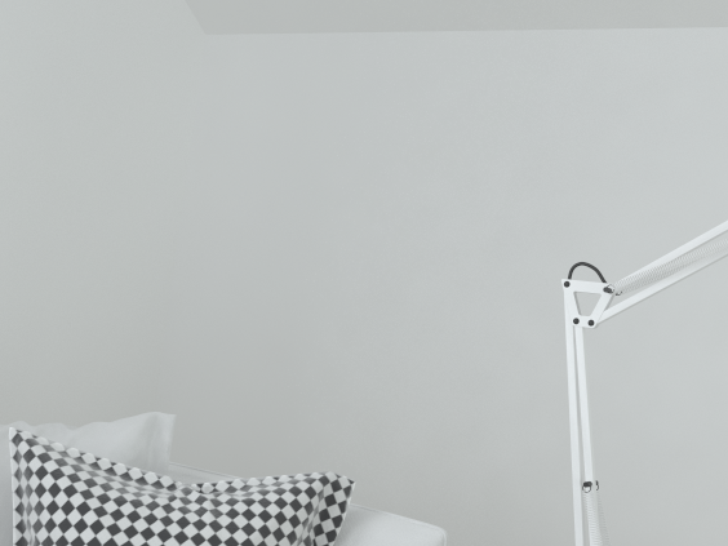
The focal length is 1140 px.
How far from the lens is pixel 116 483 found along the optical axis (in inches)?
56.8

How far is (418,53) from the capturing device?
2.34m

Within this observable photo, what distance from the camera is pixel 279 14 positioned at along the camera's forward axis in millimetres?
2469

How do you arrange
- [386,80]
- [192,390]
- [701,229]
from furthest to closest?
[192,390]
[386,80]
[701,229]

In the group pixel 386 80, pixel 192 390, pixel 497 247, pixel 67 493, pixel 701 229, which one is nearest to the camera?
pixel 67 493

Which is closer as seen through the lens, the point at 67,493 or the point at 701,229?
the point at 67,493

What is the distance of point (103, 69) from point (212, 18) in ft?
1.07

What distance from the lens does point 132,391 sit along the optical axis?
252 cm

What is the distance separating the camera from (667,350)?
6.65ft

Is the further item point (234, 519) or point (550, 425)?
point (550, 425)

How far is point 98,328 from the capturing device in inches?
94.7

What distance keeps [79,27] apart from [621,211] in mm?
1116

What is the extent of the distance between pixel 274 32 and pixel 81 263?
2.16 feet

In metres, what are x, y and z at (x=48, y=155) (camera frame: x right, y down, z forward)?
(-0.62, -0.23, 2.24)

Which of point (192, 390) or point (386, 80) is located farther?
point (192, 390)

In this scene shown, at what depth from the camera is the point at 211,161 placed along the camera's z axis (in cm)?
258

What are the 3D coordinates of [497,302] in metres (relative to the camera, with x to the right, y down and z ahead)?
(0.26, 0.06, 2.20)

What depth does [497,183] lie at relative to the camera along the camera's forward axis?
7.30 ft

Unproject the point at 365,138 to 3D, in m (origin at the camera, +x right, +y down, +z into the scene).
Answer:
(0.00, -0.28, 2.38)

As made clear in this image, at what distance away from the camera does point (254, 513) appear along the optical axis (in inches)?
57.1

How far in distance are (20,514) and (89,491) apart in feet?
0.33

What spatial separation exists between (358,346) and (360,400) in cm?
11

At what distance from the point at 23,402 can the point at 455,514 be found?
0.87 metres
